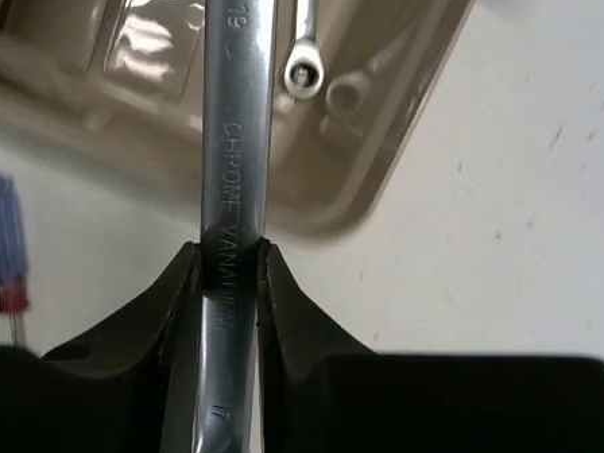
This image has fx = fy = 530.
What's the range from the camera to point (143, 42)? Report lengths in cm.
25.6
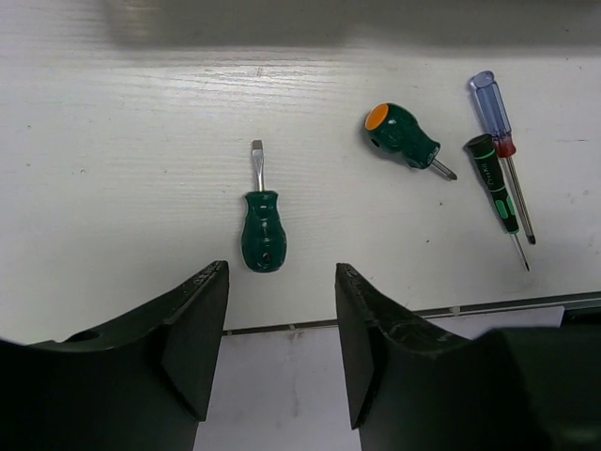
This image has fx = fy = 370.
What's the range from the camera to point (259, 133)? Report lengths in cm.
27.6
